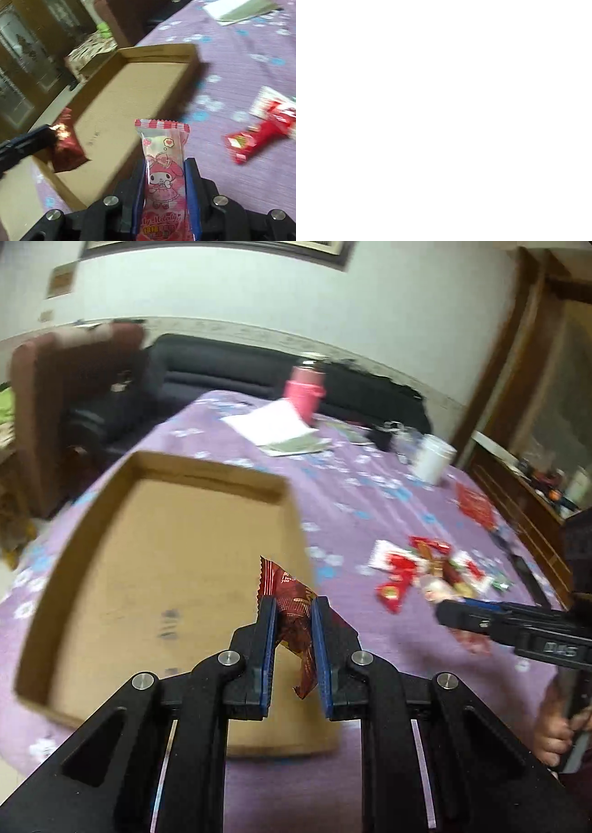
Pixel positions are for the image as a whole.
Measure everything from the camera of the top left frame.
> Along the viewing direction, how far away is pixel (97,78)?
396 mm
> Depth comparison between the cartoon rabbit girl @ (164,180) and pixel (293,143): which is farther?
pixel (293,143)
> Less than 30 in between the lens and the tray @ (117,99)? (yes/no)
yes
